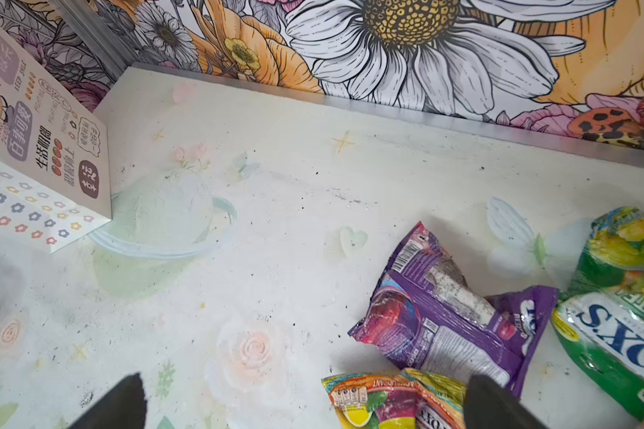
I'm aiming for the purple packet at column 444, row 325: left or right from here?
To reach the purple packet at column 444, row 325, the hand has to go right.

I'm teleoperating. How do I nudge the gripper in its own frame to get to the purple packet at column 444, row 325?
Measured from the fingertips in the gripper's own frame, the purple packet at column 444, row 325 lies 0.123 m to the right, 0.135 m down and 0.154 m forward.

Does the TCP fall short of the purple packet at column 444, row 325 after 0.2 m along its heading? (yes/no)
No.

